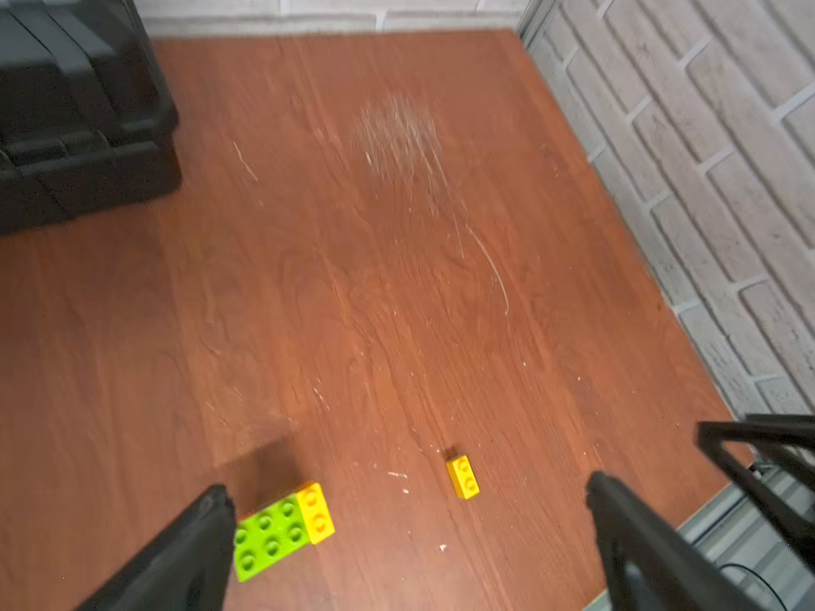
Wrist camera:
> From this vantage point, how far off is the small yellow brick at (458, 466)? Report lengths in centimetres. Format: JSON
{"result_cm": 38.3}
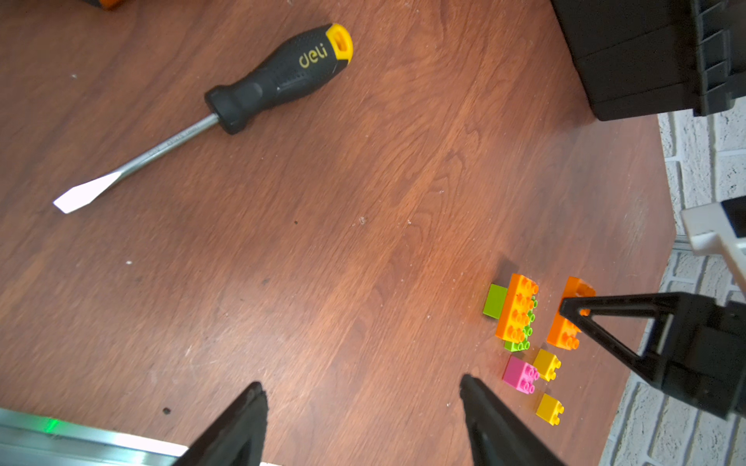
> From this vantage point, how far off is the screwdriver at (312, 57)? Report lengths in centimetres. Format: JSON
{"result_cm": 14.4}
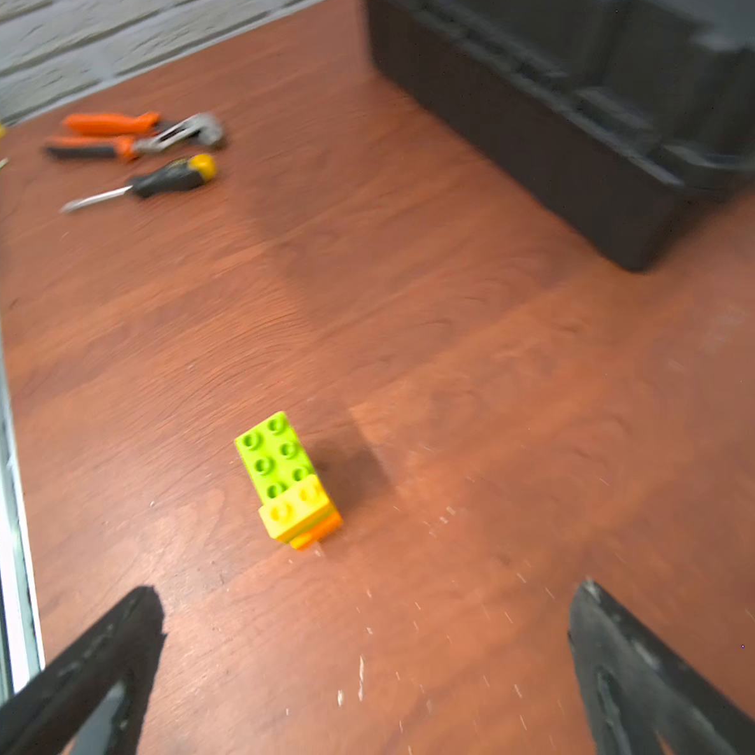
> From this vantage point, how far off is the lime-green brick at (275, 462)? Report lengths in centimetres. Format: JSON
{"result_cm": 24.3}
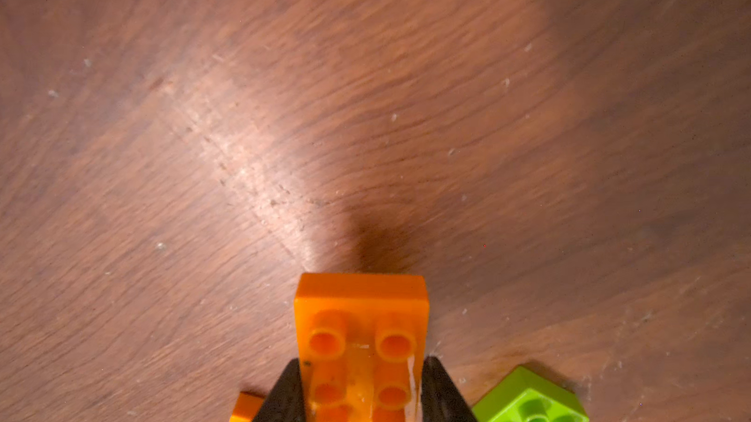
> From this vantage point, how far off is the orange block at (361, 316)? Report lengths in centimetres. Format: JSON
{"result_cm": 8.1}
